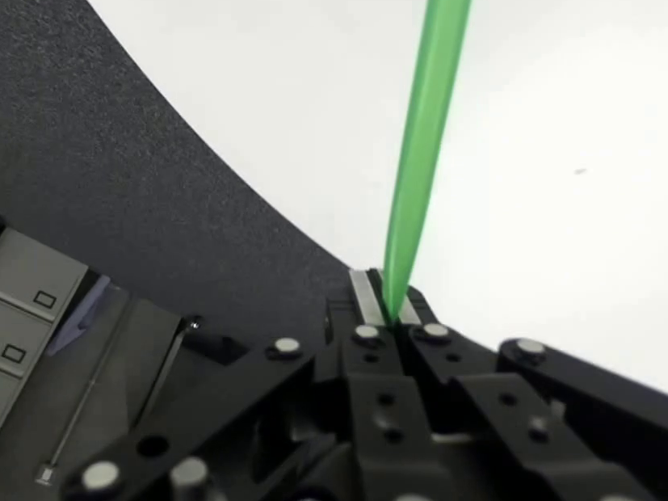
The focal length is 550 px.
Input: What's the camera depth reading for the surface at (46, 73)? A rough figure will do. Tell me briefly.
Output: It's about 5 ft away.
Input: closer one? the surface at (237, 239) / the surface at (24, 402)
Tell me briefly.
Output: The surface at (237, 239) is nearer.
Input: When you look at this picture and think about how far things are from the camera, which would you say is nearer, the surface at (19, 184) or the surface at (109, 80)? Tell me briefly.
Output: Pretty sure it's the surface at (109, 80).
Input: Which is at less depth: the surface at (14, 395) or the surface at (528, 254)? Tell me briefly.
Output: the surface at (528, 254)
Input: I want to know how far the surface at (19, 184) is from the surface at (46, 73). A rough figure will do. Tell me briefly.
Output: Roughly 3 ft in a straight line.
